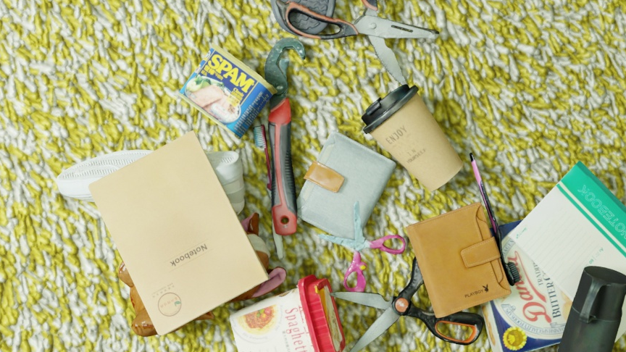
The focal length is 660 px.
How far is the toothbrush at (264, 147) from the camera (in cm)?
91.0
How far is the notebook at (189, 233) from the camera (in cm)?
79.9
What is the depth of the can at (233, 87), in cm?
87.8
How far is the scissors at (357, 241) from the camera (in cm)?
90.5
